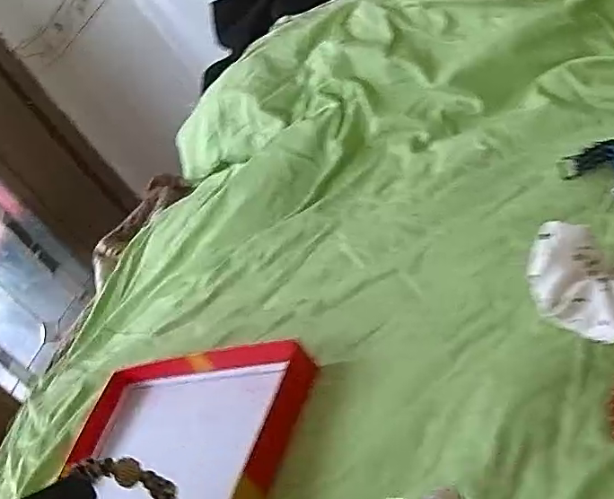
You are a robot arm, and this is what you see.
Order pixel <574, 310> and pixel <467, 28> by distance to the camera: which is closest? pixel <574, 310>
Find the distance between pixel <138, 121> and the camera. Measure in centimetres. 132.3
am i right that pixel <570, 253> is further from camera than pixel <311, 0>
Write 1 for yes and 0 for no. 0
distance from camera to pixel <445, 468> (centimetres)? 26.4
